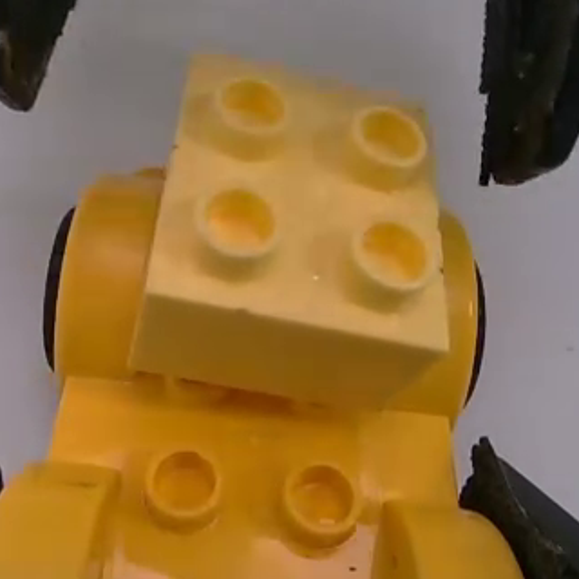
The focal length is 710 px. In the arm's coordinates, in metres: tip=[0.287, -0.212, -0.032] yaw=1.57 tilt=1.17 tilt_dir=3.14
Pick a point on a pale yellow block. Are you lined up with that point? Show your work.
Pale yellow block: at (288, 243)
Going straight down, the gripper lands at: (216, 505)
Error right in the picture ≈ 0.008 m
Error up in the picture ≈ 0.016 m
Picture right, in the arm's axes = (cos(yaw), sin(yaw)) = (cos(1.57), sin(1.57)) = (0.001, 1.000)
Picture up, in the arm's axes = (-sin(yaw), cos(yaw)) = (-1.000, 0.001)
Move = error right * picture right + error up * picture up = 0.008 * (0.001, 1.000) + 0.016 * (-1.000, 0.001) = (-0.016, 0.008) m
Goal = tip + move = (0.287, -0.212) + (-0.016, 0.008) = (0.271, -0.204) m
Length of the move = sqrt((-0.016)^2 + 0.008^2) = 0.018 m
Lined up (within 0.02 m)? 0.018 < 0.02, so yes
